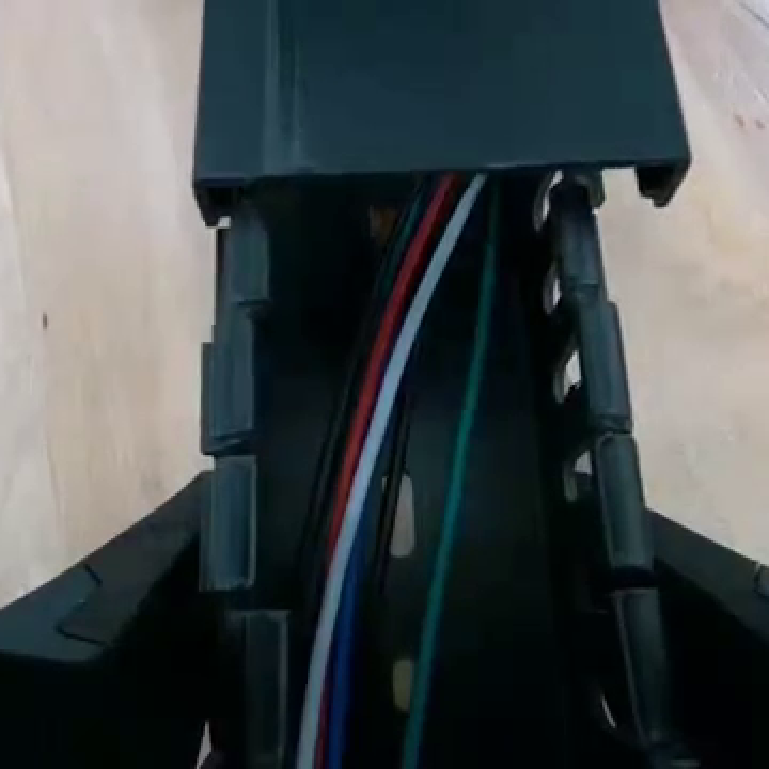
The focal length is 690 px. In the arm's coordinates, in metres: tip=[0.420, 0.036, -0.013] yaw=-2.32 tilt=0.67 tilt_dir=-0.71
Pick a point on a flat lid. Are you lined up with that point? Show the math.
Flat lid: pixel (430, 86)
Spot straight below the gripper: (411, 510)
Gap right in the image ≈ 0.000 m
Gap up in the image ≈ 0.041 m
Image right, in the arm's axes = (cos(yaw), sin(yaw)) = (cos(-2.32), sin(-2.32)) = (-0.681, -0.732)
Image up, in the arm's axes = (-sin(yaw), cos(yaw)) = (0.732, -0.681)
Move = gap right × image right + gap up × image up = 0.000 × (-0.681, -0.732) + 0.041 × (0.732, -0.681) = (0.030, -0.028) m
Goal = tip + move = (0.420, 0.036) + (0.030, -0.028) = (0.450, 0.008) m
Length of the move = √(0.030² + (-0.028)²) = 0.041 m
Lined up (within 0.02 m)? 0.041 ≥ 0.02, so no
